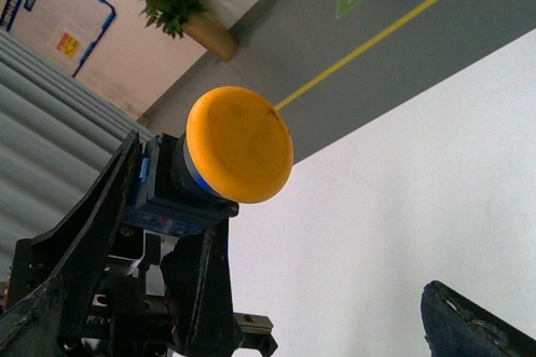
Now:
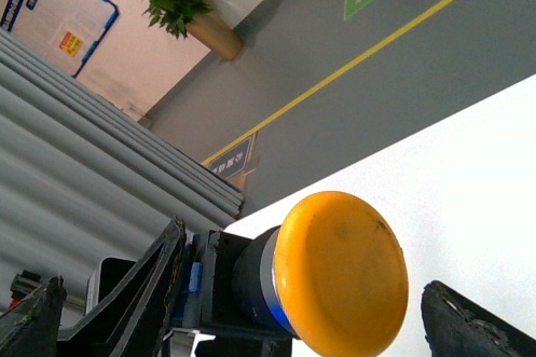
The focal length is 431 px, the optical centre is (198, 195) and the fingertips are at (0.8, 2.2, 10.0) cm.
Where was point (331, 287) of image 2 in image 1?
[227, 145]
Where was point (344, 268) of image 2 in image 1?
[239, 134]
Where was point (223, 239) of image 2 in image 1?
[165, 139]
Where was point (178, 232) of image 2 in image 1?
[133, 137]
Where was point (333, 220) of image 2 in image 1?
[231, 102]
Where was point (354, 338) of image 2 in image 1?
[245, 182]
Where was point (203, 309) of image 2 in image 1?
[148, 189]
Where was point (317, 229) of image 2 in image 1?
[217, 105]
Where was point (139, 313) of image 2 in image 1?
[102, 198]
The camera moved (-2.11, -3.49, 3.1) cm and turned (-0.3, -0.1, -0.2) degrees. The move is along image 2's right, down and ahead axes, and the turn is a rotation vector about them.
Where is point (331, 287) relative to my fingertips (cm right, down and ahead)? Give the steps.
Match in image 1: (227, 145)
Lens distortion: small
Without the rotation = (227, 145) rotated by (0.3, 0.1, 0.2) degrees = (228, 143)
Shift in y = 143 - 287 = -144 px
Pixels from centre = 143 - 195 = -52 px
Depth = (focal length × move down - pixels from centre × move ahead) / shift = (431 × (-3.49) - (-52) × 3.1) / (-144) = (-1504.19 - (-161.2)) / (-144) = -1342.99 / (-144) = 9.3 cm
Right of the camera = (x - centre x) × depth / focal length = (331 - 198) × 9.3 / 431 = 2.9 cm
Down from the camera = (y - centre y) × depth / focal length = (287 - 195) × 9.3 / 431 = 2.0 cm
Offset = (right, down, depth) - fingertips = (2.9, 2.0, 9.3) - (0.8, 2.2, 10.0) = (2.1, -0.2, -0.7) cm
Is that point where the fingertips would close? maybe
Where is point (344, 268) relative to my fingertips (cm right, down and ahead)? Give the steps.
Match in image 1: (239, 134)
Lens distortion: small
Without the rotation = (239, 134) rotated by (0.3, 0.1, 0.2) degrees = (240, 132)
Shift in y = 132 - 268 = -136 px
Pixels from centre = 132 - 195 = -63 px
Depth = (focal length × move down - pixels from centre × move ahead) / shift = (431 × (-3.49) - (-63) × 3.1) / (-136) = (-1504.19 - (-195.3)) / (-136) = -1308.89 / (-136) = 9.6 cm
Right of the camera = (x - centre x) × depth / focal length = (344 - 198) × 9.6 / 431 = 3.3 cm
Down from the camera = (y - centre y) × depth / focal length = (268 - 195) × 9.6 / 431 = 1.6 cm
Offset = (right, down, depth) - fingertips = (3.3, 1.6, 9.6) - (0.8, 2.2, 10.0) = (2.5, -0.6, -0.4) cm
Is that point where the fingertips would close? maybe
